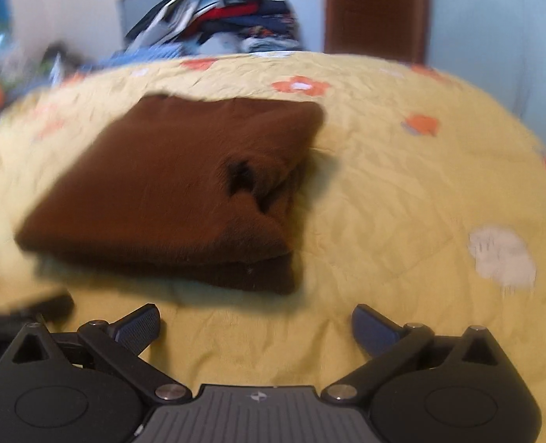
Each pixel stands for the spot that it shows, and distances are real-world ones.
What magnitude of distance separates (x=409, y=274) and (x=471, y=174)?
0.178 meters

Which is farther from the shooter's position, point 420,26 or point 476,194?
point 420,26

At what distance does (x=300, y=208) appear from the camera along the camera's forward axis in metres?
0.207

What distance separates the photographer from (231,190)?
0.149m

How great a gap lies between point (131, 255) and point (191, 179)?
0.195 ft

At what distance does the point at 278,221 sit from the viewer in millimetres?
143

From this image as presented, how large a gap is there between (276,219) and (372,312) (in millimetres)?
64

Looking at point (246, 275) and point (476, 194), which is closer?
point (246, 275)

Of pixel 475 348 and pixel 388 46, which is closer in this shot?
pixel 475 348

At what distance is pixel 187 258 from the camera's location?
13.8 cm

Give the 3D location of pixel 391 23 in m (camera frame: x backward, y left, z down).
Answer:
(-1.997, -1.068, -1.770)

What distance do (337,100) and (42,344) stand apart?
16.69 inches

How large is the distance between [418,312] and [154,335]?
5.51 inches

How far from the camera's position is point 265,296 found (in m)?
0.154

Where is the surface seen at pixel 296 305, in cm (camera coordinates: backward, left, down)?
(-14.9, -1.3, 4.4)

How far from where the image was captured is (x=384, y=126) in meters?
0.328

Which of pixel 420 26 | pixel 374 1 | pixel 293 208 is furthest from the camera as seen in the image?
pixel 374 1

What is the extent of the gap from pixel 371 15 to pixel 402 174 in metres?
2.570

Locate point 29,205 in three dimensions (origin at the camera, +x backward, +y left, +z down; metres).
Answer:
(-0.223, 0.249, -0.021)

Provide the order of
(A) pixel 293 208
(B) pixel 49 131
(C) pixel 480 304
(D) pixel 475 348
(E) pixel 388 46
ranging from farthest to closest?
(E) pixel 388 46, (B) pixel 49 131, (A) pixel 293 208, (C) pixel 480 304, (D) pixel 475 348

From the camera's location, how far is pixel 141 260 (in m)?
0.144

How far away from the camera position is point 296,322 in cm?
14.2

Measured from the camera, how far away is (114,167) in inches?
7.57
